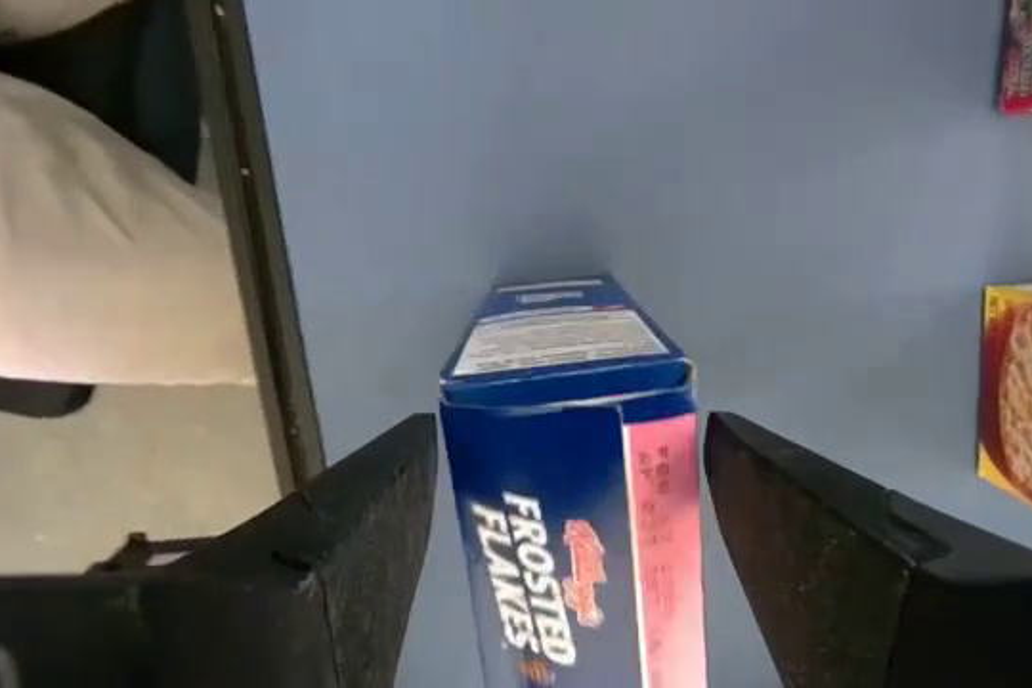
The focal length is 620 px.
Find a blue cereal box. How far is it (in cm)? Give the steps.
Pixel: (570, 476)
Edges: (454, 488), (698, 480)
Apparent size = √((698 - 454)² + (488 - 480)²) = 244 px
Physical size ≈ 4.1 cm
Distance from the camera = focal length · physical size / apparent size = 620 · 4.1 / 244 = 10.4 cm
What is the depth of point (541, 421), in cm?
9.7
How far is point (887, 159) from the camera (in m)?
0.21
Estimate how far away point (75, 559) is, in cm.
120.3
